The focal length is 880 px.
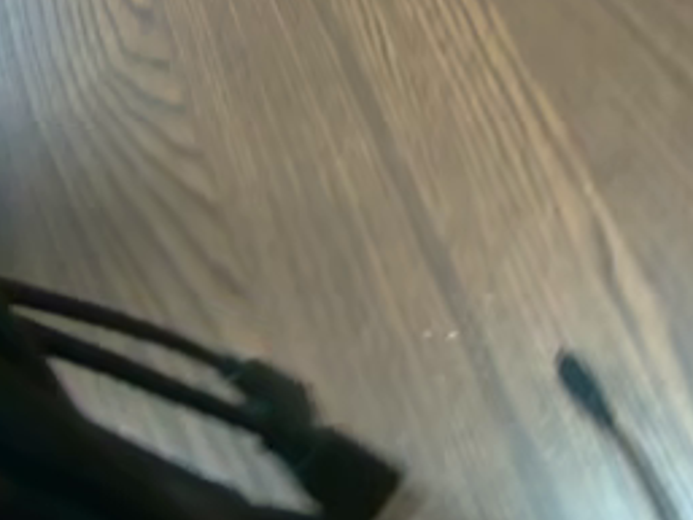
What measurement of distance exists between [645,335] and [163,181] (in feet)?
0.803

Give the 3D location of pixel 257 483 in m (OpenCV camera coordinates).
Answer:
(-0.037, 0.094, 0.375)

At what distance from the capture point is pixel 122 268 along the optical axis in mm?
435

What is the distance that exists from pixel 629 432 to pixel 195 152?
24.9 centimetres

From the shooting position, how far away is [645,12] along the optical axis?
0.407 m

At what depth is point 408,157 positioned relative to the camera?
413 mm

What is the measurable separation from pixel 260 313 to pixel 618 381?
0.161 m

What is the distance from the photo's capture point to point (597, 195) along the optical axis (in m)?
0.379

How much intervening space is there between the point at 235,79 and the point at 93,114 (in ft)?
0.263

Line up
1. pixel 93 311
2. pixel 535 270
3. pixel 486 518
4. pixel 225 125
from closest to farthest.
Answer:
1. pixel 486 518
2. pixel 535 270
3. pixel 93 311
4. pixel 225 125

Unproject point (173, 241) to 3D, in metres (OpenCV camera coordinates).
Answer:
(-0.082, -0.009, 0.433)

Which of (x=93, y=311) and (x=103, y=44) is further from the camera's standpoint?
(x=103, y=44)

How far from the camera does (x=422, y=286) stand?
0.387 meters

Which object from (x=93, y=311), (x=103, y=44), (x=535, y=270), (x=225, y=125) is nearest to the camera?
(x=535, y=270)

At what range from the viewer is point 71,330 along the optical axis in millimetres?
428

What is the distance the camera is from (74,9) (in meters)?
0.510

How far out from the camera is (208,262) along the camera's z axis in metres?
0.422

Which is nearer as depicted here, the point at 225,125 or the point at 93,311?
the point at 93,311

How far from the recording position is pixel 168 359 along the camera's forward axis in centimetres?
41.0

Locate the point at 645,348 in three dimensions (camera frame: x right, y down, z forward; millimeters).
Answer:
(123, 37, 349)

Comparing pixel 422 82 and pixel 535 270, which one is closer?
pixel 535 270

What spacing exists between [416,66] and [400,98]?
1.9 cm

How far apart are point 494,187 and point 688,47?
113mm
